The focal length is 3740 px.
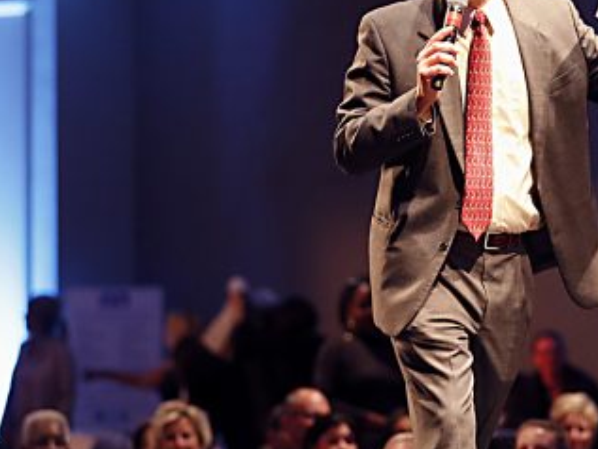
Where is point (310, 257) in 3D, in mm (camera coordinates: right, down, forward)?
(66, 194, 22001)

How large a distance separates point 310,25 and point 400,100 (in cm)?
1533

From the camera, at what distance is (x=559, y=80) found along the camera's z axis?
7132 millimetres

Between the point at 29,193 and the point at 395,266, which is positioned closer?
the point at 395,266

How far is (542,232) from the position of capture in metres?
7.17

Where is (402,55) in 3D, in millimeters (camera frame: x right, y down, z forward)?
(195, -318, 7056)

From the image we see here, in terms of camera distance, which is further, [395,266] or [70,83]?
[70,83]

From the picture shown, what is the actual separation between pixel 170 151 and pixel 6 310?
178 centimetres

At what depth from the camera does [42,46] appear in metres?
21.7

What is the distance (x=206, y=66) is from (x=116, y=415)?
2.73m

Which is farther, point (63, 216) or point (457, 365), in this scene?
point (63, 216)

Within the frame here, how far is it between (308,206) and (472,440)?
49.7 ft

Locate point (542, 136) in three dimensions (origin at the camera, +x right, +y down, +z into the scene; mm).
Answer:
(461, -166, 7079)

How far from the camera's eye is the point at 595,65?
7304 mm

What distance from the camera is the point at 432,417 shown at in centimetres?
684

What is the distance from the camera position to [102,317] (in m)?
20.6

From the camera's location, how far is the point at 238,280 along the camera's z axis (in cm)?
1999

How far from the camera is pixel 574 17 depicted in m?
7.29

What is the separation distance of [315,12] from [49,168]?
5.93 feet

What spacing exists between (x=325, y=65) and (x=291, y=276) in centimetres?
127

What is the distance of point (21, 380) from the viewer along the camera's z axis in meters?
17.8
